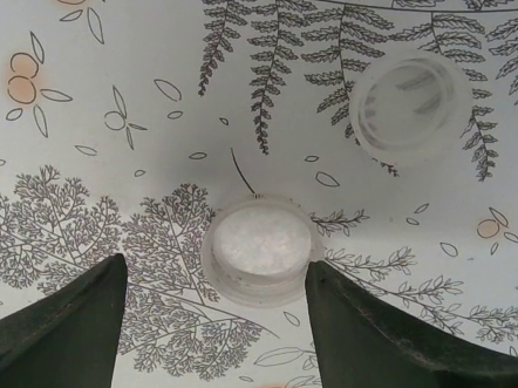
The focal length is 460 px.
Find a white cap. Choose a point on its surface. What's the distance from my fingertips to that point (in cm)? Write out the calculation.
Where the fingertips would meet: pixel (216, 269), depth ≈ 14.9 cm
White cap: pixel (410, 101), depth ≈ 14.1 cm
Forward = object depth - fingertip depth = 14.1 - 14.9 = -0.8 cm
Right of the fingertips ≈ 6.0 cm
Down from the fingertips ≈ -5.3 cm
Distance = √(forward² + right² + down²) = √((-0.8)² + 6.0² + (-5.3)²) = 8.0 cm
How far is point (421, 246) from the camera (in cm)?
16.2
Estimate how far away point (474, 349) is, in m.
0.08
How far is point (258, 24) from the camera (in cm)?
13.5
